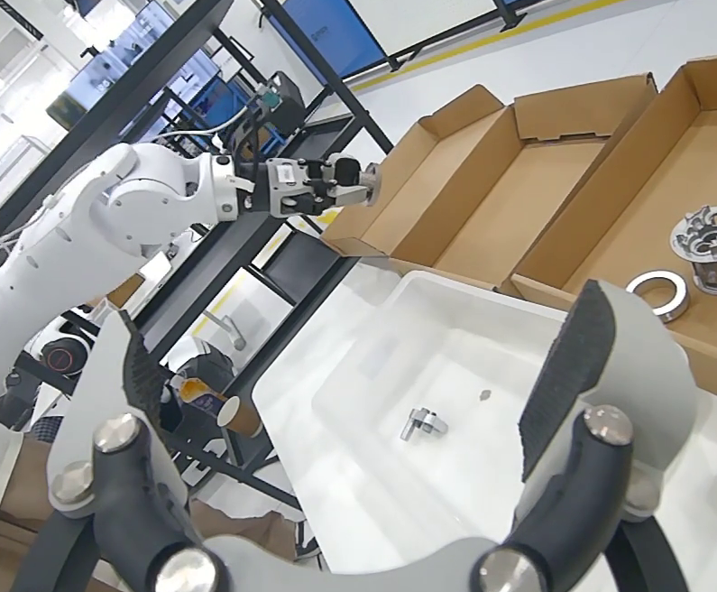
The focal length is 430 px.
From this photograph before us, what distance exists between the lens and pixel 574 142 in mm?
565

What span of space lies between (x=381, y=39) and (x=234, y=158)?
3.381m

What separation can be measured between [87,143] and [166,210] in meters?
0.365

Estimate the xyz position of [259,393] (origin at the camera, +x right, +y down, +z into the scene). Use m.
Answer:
(-0.171, 0.172, 0.774)

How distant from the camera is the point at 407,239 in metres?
0.609

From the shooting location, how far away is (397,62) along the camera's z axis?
3.379 meters

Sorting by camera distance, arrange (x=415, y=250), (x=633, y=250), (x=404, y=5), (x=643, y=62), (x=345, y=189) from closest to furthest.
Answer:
1. (x=633, y=250)
2. (x=345, y=189)
3. (x=415, y=250)
4. (x=643, y=62)
5. (x=404, y=5)

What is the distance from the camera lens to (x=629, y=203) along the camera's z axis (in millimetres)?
453

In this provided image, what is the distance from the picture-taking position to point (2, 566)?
2.277 ft

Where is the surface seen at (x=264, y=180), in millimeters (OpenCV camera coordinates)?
(-104, -125, 477)

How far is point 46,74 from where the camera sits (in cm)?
410.7

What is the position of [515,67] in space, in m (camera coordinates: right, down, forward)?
(0.765, -1.103, 1.980)

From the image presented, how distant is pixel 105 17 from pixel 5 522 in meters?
4.381

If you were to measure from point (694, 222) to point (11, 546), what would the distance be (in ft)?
3.354

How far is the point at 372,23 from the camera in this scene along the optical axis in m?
3.163

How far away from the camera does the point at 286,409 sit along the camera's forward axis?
0.682 metres

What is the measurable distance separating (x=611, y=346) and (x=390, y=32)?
362.6 cm

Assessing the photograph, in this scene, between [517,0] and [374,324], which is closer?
[374,324]

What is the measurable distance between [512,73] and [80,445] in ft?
7.619

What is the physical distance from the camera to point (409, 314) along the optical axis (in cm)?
51.4

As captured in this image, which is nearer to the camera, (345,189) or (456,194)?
(345,189)

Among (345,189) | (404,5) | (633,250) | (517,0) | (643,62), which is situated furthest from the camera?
(404,5)

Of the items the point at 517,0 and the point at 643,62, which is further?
the point at 517,0
